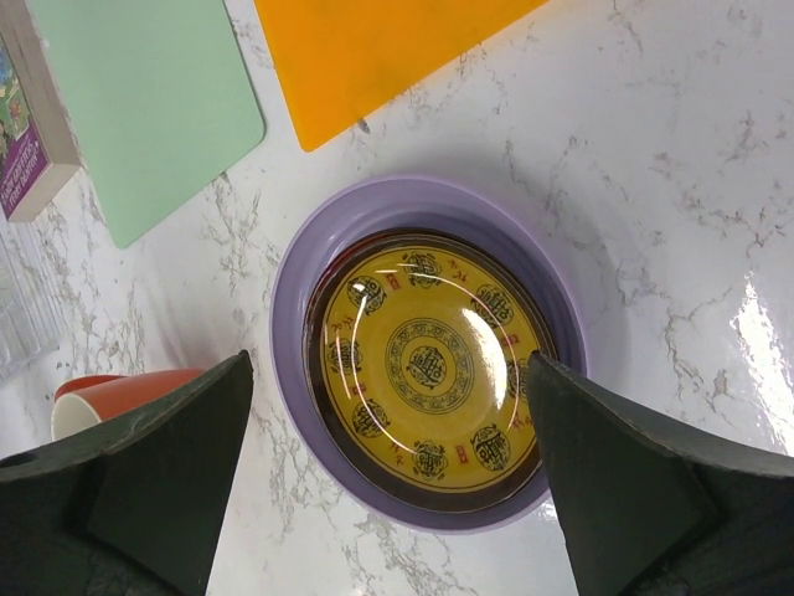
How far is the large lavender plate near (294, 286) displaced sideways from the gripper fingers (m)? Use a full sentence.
The left/right displacement of the large lavender plate near (294, 286) relative to the tool tip is 0.061 m to the left.

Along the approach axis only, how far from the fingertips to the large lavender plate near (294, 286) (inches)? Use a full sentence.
For the fingertips to be even with the large lavender plate near (294, 286), the arm must advance 5.0 in.

